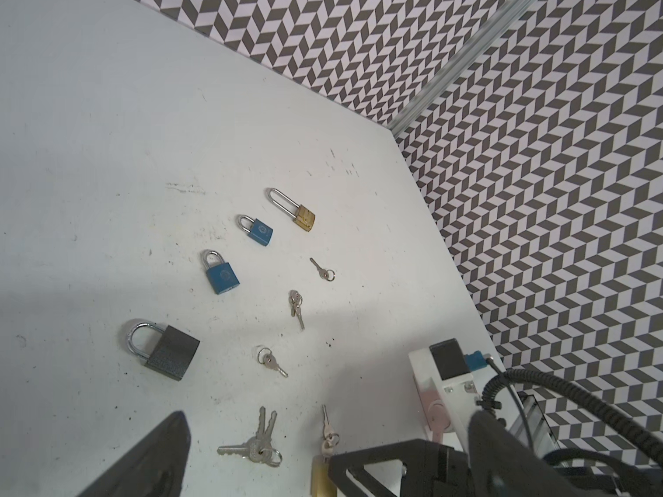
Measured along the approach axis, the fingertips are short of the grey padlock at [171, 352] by 11.5cm.
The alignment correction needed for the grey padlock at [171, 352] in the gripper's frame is 11.8cm to the left and 7.6cm down.
